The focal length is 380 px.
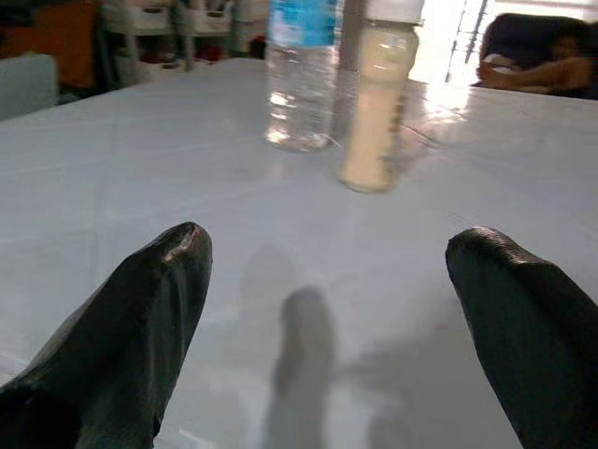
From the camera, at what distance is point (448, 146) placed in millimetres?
404

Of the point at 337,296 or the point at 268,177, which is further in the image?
the point at 268,177

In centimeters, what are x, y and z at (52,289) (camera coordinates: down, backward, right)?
(3.2, -18.2, -11.9)

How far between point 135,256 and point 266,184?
217mm

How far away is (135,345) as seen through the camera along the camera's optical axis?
0.06 metres

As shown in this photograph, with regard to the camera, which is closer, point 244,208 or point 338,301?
point 338,301

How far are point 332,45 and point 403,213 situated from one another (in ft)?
0.54

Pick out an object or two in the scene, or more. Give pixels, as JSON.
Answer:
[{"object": "water bottle", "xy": [301, 76]}, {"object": "person", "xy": [551, 75]}]

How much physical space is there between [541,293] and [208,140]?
13.28 inches

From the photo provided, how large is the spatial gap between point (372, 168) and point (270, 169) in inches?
3.37

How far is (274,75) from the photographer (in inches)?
13.51

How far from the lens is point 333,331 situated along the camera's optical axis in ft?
0.57

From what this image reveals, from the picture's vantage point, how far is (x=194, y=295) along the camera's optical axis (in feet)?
0.29

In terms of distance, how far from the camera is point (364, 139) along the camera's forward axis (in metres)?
0.28

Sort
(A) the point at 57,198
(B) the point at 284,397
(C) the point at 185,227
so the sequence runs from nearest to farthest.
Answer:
1. (C) the point at 185,227
2. (B) the point at 284,397
3. (A) the point at 57,198

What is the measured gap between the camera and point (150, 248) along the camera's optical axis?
0.08 meters

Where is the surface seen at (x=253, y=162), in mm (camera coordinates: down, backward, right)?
(-52, -328, -40)

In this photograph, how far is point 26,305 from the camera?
17.2cm
